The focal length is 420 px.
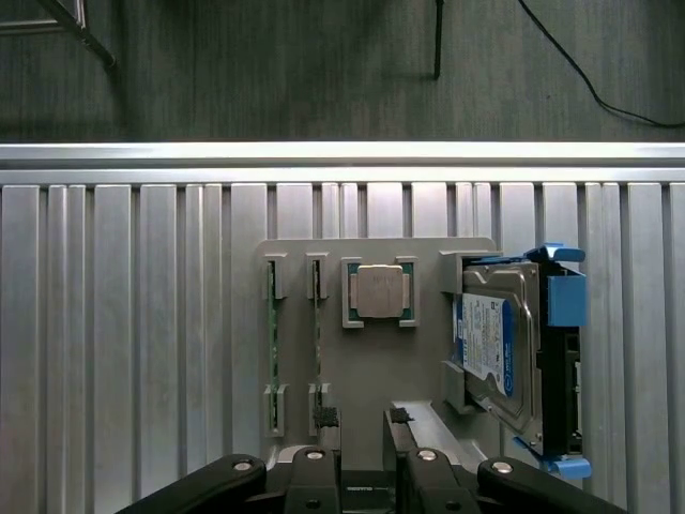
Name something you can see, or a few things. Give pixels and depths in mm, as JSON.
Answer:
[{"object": "grey fixture", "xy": [370, 364], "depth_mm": 363}, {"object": "hard drive", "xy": [503, 343], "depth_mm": 259}, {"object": "CPU chip", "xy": [379, 291], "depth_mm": 350}]

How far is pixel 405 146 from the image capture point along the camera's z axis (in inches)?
14.91

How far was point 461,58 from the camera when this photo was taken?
126.3 cm

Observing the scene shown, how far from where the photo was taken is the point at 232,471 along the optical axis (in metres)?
0.095

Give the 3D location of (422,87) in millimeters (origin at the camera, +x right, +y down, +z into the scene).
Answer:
(240, -520, 1251)

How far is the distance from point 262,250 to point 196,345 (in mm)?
101

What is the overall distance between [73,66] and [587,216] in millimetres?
1392

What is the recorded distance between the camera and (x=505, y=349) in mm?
257

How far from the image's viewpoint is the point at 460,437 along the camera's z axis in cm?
36.4

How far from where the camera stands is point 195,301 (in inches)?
14.46

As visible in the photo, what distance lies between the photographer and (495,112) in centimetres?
126.0

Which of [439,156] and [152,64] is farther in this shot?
[152,64]

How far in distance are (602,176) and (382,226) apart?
8.21 inches

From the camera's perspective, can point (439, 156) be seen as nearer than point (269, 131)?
Yes

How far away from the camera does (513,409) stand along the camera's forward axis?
24.7cm

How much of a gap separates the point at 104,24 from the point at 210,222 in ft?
3.990

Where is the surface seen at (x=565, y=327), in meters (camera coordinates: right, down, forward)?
(0.117, 0.034, 0.219)
